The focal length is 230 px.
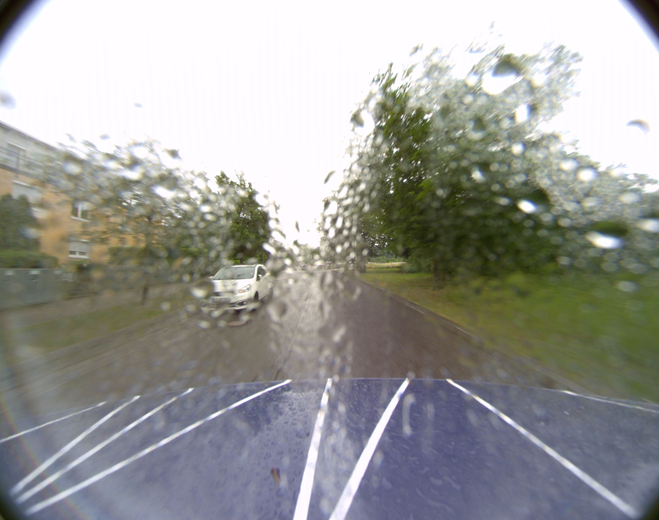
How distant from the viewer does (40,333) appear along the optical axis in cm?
489

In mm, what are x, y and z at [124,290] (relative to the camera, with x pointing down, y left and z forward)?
(1420, 10633, 11955)

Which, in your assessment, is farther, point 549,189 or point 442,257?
point 442,257

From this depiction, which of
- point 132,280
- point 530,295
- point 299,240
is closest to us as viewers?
point 530,295

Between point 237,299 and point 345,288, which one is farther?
point 345,288

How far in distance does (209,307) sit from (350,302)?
4780 mm

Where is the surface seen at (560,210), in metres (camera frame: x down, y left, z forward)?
(-1.26, -5.58, 5.61)

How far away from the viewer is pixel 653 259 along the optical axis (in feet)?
25.2

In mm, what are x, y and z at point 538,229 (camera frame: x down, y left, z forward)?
(-869, -5408, 6030)

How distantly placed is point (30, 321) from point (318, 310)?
8.16 metres

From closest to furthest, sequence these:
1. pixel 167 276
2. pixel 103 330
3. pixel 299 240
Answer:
pixel 103 330, pixel 167 276, pixel 299 240

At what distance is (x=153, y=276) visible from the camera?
45.5ft

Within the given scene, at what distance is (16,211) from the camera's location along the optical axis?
8.62m

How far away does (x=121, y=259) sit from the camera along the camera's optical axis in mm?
15393

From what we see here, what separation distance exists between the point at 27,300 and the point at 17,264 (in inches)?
49.2

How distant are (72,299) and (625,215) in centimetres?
2146

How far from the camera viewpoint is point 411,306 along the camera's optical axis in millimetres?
7158

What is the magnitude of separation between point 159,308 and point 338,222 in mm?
20054

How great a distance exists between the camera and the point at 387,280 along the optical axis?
15.3 meters

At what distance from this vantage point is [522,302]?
19.5ft

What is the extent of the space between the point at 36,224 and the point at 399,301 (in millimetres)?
14232

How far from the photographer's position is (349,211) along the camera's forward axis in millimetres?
22360

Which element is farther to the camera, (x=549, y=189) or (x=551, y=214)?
(x=551, y=214)
